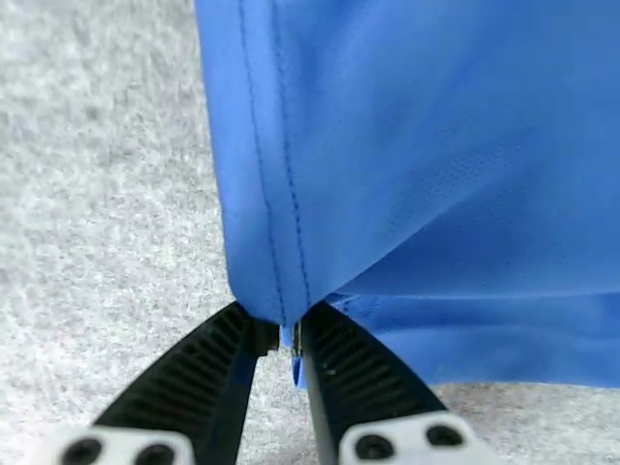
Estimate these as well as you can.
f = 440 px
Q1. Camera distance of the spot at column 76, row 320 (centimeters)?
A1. It's roughly 18.1 centimeters from the lens.

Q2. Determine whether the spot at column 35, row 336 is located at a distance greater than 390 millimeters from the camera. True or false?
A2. false

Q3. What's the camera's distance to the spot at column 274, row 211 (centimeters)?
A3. 10.9 centimeters, roughly.

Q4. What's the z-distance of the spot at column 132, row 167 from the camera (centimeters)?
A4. Close to 14.2 centimeters.

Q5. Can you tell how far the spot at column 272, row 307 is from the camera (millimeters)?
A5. About 117 millimeters.

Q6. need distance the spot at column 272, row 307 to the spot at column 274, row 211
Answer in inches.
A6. They're about 1.0 inches apart.

